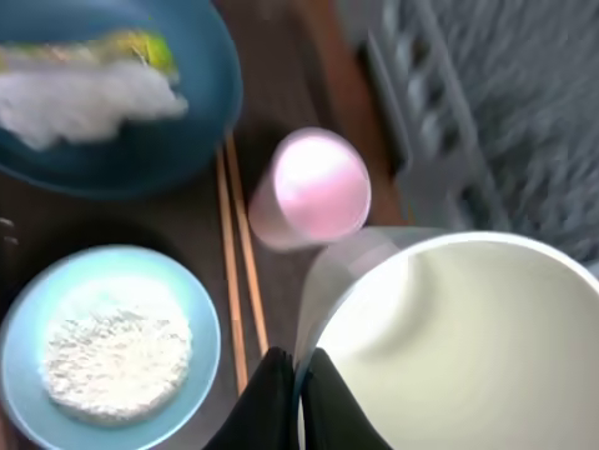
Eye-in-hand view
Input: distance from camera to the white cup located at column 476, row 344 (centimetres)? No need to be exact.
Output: 14 centimetres
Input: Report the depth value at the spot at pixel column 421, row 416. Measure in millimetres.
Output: 131 millimetres
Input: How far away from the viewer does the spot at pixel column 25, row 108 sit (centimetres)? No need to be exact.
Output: 26 centimetres
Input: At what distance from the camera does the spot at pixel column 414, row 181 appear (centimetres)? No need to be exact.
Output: 40 centimetres
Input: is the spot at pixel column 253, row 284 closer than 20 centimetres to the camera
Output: no
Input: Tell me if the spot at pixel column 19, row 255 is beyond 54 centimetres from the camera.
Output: no
